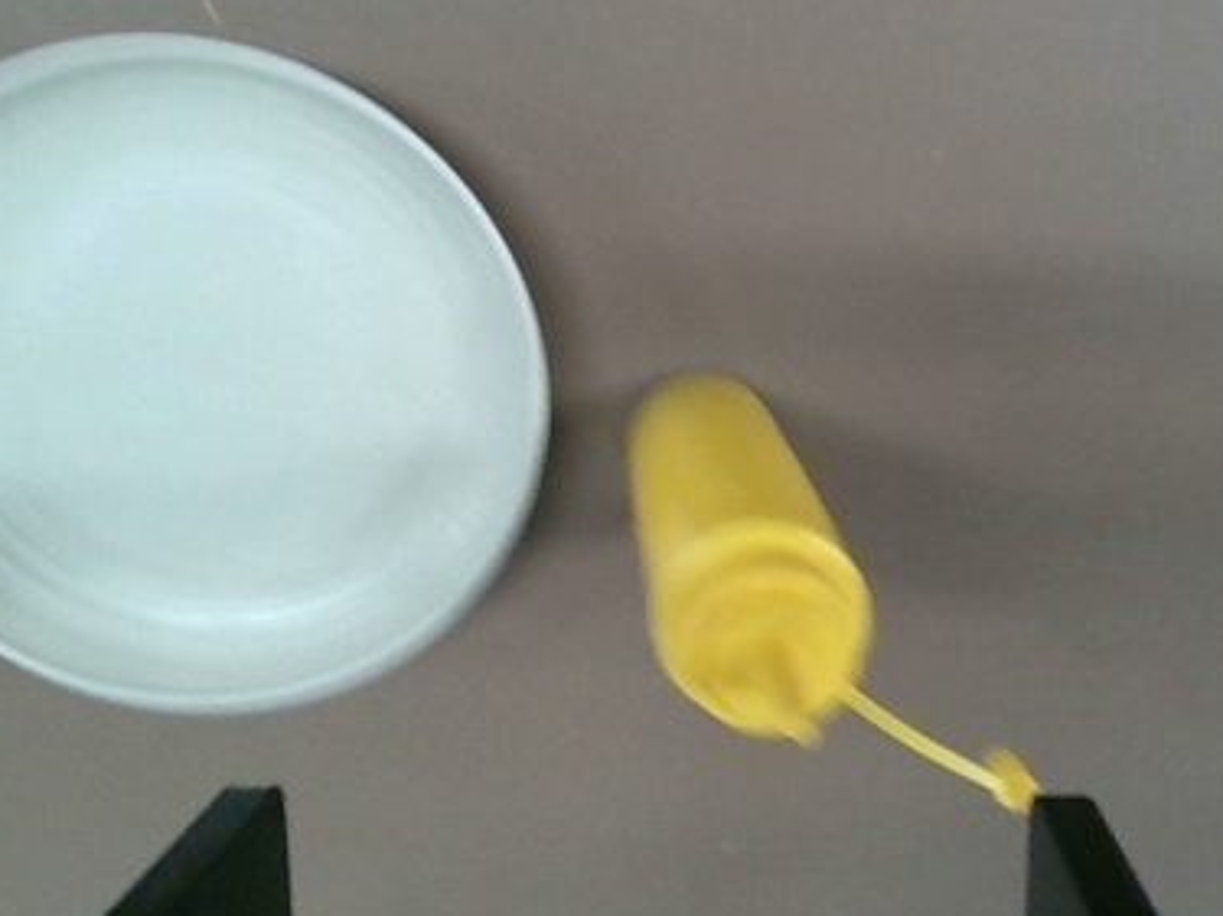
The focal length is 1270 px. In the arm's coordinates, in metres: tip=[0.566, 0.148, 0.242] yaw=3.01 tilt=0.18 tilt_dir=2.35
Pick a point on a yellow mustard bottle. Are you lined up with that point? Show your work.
Yellow mustard bottle: at (741, 555)
Spot straight below the gripper: (599, 378)
Offset right in the image ≈ 0.025 m
Offset up in the image ≈ -0.010 m
Image right, in the arm's axes = (cos(yaw), sin(yaw)) = (cos(3.01), sin(3.01)) = (-0.991, 0.131)
Image up, in the arm's axes = (-sin(yaw), cos(yaw)) = (-0.131, -0.991)
Move = offset right × image right + offset up × image up = 0.025 × (-0.991, 0.131) + (-0.010) × (-0.131, -0.991) = (-0.023, 0.013) m
Goal = tip + move = (0.566, 0.148) + (-0.023, 0.013) = (0.543, 0.161) m
Length of the move = √((-0.023)² + 0.013²) = 0.026 m
Lined up (within 0.02 m)? 0.026 ≥ 0.02, so no
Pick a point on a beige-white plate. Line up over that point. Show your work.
Beige-white plate: at (177, 373)
Spot straight below the gripper: (599, 378)
Offset right in the image ≈ -0.126 m
Offset up in the image ≈ 0.009 m
Image right, in the arm's axes = (cos(yaw), sin(yaw)) = (cos(3.01), sin(3.01)) = (-0.991, 0.131)
Image up, in the arm's axes = (-sin(yaw), cos(yaw)) = (-0.131, -0.991)
Move = offset right × image right + offset up × image up = -0.126 × (-0.991, 0.131) + 0.009 × (-0.131, -0.991) = (0.124, -0.025) m
Goal = tip + move = (0.566, 0.148) + (0.124, -0.025) = (0.690, 0.123) m
Length of the move = √(0.124² + (-0.025)²) = 0.126 m
Lined up before moving (within 0.02 m)? 0.126 ≥ 0.02, so no
